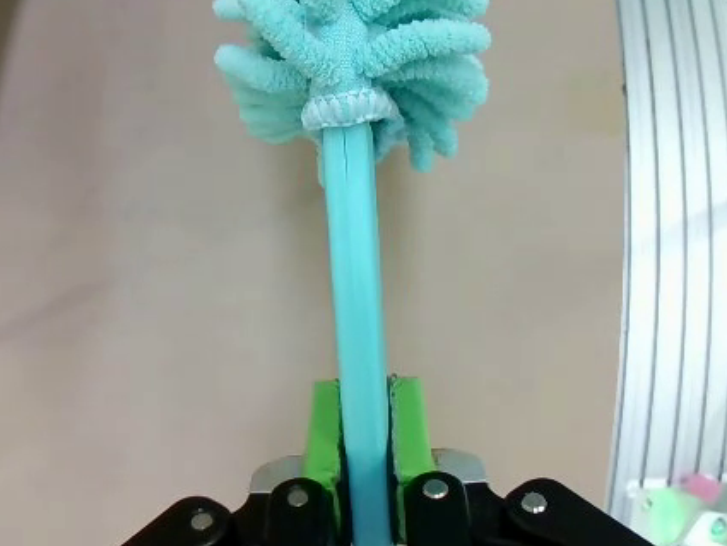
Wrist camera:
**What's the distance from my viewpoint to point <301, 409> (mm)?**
About 340 mm

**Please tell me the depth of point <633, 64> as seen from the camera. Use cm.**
About 53.3 cm

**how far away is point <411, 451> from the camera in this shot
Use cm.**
About 11.9 cm

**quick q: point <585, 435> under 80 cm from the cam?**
Yes

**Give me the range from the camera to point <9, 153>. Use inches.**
About 13.4 in

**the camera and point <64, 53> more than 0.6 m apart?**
No

